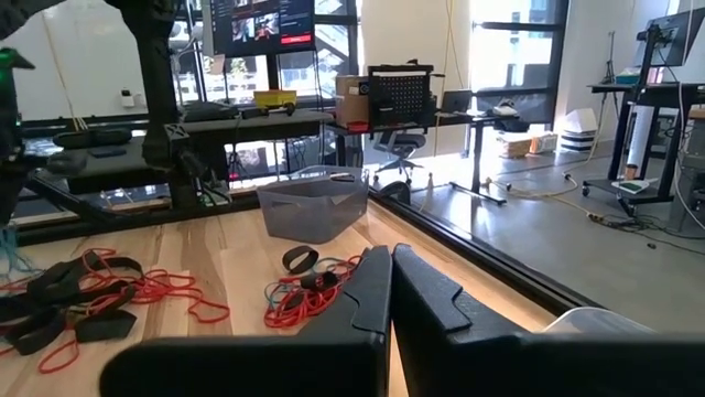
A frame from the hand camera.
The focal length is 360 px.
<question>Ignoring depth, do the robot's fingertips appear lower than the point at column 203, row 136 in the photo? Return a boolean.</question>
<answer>true</answer>
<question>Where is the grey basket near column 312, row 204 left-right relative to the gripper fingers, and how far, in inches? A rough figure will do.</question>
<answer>left by 3 inches</answer>
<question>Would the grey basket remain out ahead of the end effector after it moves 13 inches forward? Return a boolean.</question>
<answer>true</answer>
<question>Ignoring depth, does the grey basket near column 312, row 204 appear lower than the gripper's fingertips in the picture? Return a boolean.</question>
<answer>false</answer>
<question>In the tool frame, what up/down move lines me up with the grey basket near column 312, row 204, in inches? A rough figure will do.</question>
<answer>down by 6 inches</answer>
